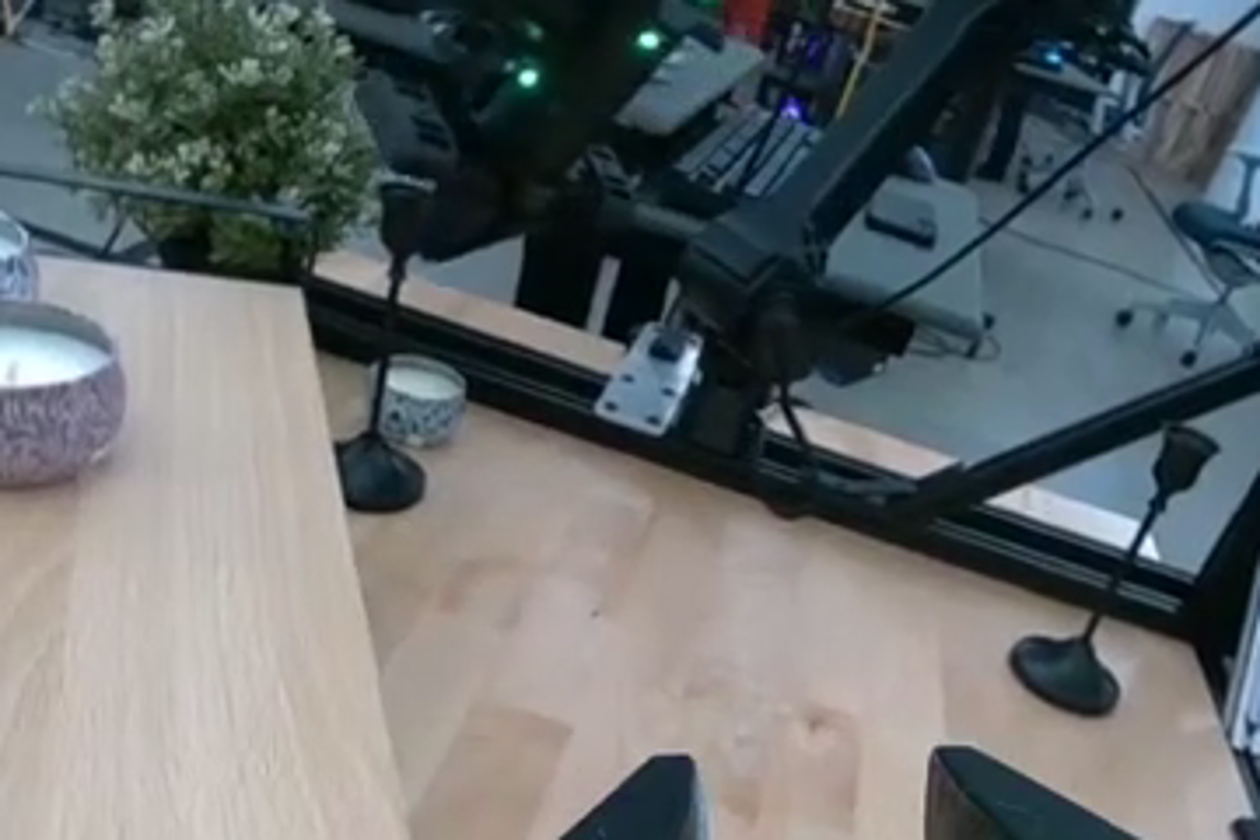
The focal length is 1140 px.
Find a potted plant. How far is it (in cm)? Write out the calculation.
Position in the image: (211, 110)
Opposite edges: (104, 206), (339, 35)
Size in pixels = √((339 - 104)² + (206 - 35)²) = 291 px
Real size ≈ 15.8 cm
Depth = focal length × real size / size in pixels = 1140 × 15.8 / 291 = 61.9 cm
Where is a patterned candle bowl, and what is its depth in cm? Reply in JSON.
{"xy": [1, 369], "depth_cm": 32.5}
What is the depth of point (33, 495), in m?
0.326
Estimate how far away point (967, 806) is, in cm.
9.2
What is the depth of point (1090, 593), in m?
0.774
